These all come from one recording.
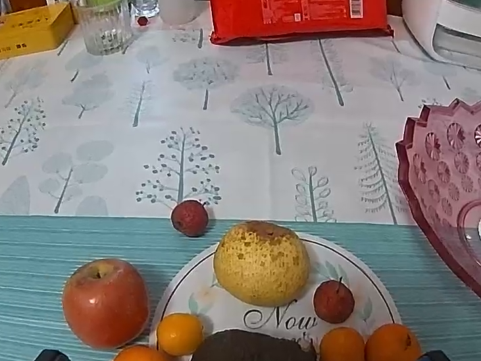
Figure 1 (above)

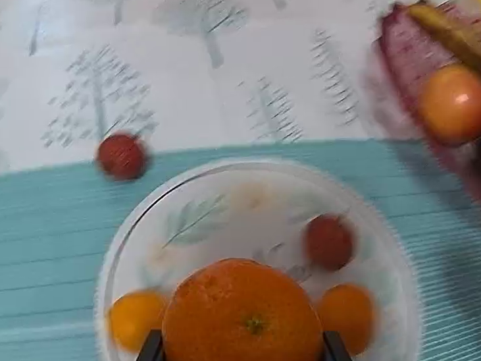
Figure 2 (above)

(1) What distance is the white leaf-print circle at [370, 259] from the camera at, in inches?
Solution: 10.2 inches.
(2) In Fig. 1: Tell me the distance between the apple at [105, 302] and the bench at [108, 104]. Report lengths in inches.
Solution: 11.9 inches.
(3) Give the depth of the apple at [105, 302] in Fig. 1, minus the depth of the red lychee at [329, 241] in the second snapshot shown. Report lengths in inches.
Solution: 1.4 inches.
